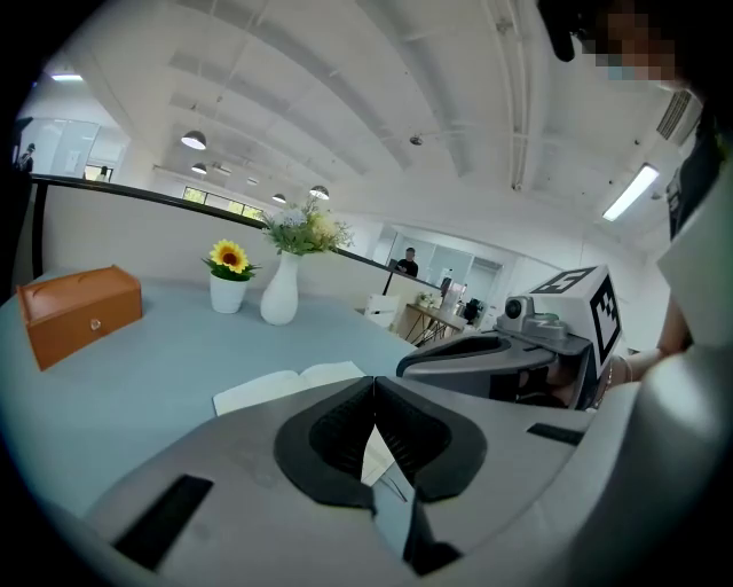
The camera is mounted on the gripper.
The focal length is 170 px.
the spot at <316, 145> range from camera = 11.2 feet.
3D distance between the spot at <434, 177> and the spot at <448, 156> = 2.2 feet.
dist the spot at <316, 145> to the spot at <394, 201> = 8.0 feet.
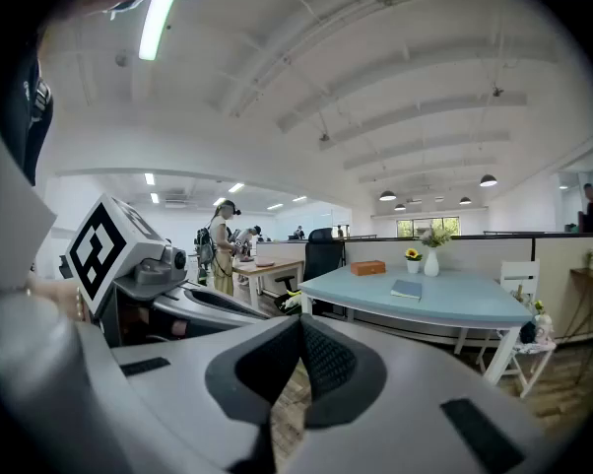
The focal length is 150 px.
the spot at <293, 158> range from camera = 11.1 feet.
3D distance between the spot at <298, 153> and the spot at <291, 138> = 1.4 feet.
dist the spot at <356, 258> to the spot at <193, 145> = 9.2 feet.
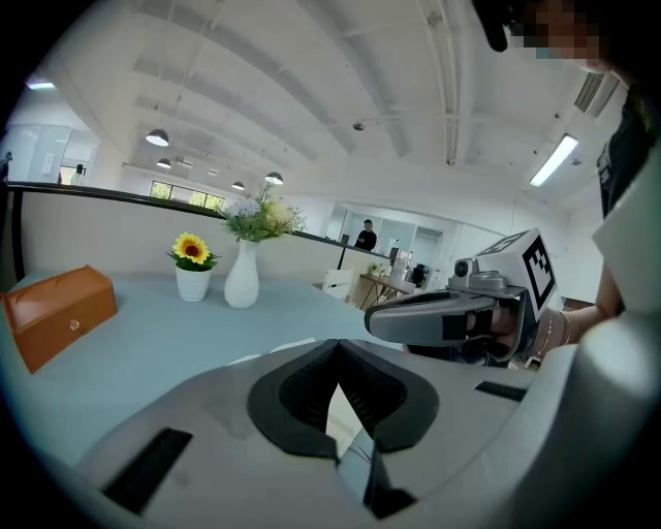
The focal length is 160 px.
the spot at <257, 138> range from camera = 11.3 feet.
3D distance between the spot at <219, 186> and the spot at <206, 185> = 1.5 feet.
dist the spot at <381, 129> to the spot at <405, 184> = 4.3 feet.
